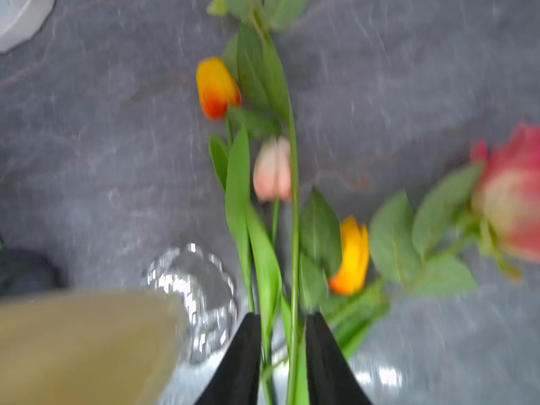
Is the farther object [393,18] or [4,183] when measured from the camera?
[4,183]

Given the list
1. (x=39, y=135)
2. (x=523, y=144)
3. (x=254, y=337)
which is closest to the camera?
(x=254, y=337)

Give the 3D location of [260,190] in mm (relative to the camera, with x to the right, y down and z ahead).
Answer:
(-6, -8, 168)

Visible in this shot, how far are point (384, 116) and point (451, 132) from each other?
0.157 feet

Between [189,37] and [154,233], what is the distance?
0.17 m

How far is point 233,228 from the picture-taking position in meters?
0.18

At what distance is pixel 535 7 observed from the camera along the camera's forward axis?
0.15 meters

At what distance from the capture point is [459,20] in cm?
16.3

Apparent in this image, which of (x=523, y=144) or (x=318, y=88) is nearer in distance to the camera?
(x=523, y=144)

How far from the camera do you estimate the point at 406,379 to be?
17.0 centimetres

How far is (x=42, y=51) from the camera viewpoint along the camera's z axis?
257mm

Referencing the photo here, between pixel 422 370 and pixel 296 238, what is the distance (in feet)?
0.42

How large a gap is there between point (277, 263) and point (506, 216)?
146 mm

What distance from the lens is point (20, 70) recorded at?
0.26 metres

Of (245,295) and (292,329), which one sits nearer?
(292,329)

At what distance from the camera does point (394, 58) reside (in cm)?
17.4

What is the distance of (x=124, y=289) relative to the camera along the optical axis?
0.746 feet

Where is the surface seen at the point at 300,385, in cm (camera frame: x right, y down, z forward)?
(2.3, 12.6, 17.7)

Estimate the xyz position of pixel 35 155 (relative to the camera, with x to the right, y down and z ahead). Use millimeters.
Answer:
(-244, -46, 256)

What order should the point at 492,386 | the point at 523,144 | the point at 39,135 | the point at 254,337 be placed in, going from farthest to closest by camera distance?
the point at 39,135, the point at 492,386, the point at 523,144, the point at 254,337

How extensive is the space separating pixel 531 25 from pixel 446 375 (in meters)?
0.24

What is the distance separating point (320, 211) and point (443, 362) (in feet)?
0.43

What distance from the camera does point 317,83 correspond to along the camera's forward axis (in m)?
0.19
